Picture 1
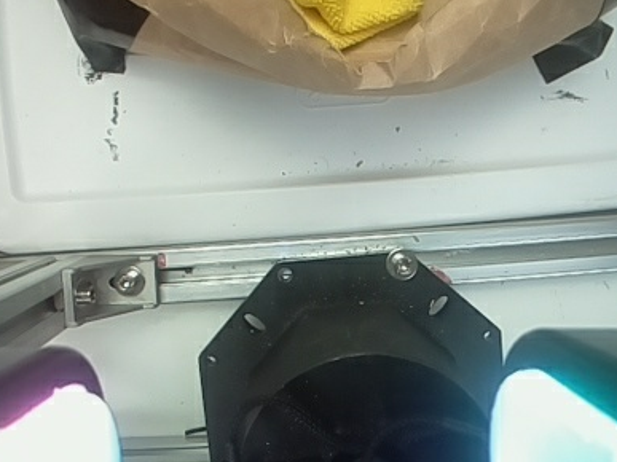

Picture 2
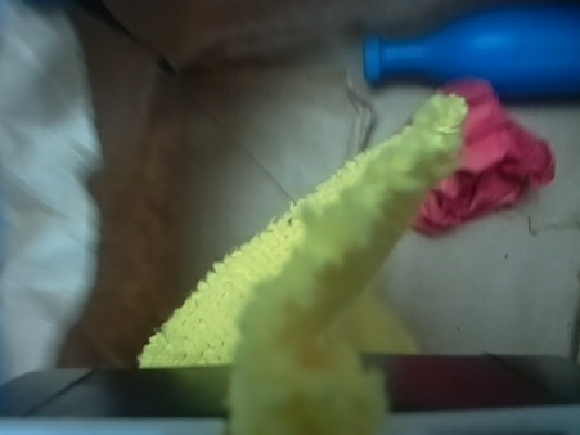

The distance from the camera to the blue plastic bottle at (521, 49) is 16.7 cm.
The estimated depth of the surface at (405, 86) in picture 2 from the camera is 19.6 cm.
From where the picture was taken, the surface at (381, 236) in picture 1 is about 27.4 cm away.
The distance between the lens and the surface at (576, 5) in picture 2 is 16.5 cm.
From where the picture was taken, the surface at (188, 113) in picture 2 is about 21.7 cm away.
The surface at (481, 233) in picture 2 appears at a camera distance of 19.0 cm.
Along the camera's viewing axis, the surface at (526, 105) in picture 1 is 26.6 cm out.
